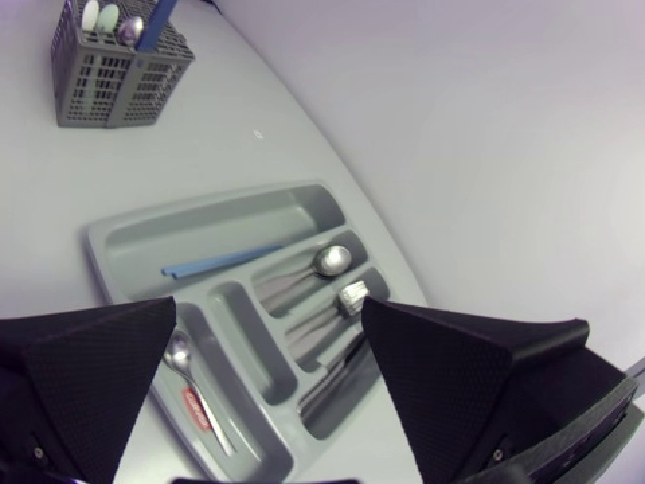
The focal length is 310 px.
Going by depth from the camera, is the spot at pixel (465, 205) the nearer one relative to the spot at pixel (179, 102)? no
Tell me the distance from the camera to the spot at pixel (88, 31). 18.0 centimetres
How much more distant than the spot at pixel (211, 358) is the spot at pixel (398, 273)? 40.2 centimetres
Find the real distance, not the image one, between the spot at pixel (398, 273) and the spot at pixel (211, 358). 48.0 centimetres
Does the camera see the spot at pixel (473, 211) from a shorter distance than the spot at pixel (131, 178)? no
What's the 3D distance the spot at pixel (473, 211) to the spot at pixel (179, 102)? 62.4 centimetres
